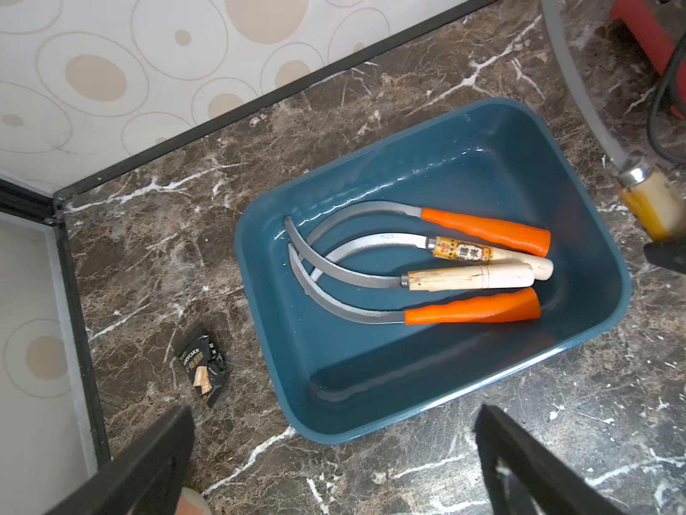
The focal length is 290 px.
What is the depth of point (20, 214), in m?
0.42
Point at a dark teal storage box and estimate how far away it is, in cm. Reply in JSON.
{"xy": [480, 162], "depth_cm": 36.6}
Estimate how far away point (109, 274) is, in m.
0.39
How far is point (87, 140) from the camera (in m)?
0.40
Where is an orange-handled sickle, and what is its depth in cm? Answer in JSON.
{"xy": [520, 237], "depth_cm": 33.0}
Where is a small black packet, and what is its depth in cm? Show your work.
Location: (200, 358)
Edge pixels: (187, 337), (221, 392)
Size in pixels = √((221 - 187)² + (392 - 337)²) = 65 px
Real size ≈ 7.4 cm
Depth = focal length · real size / size in pixels = 290 · 7.4 / 65 = 33.0 cm
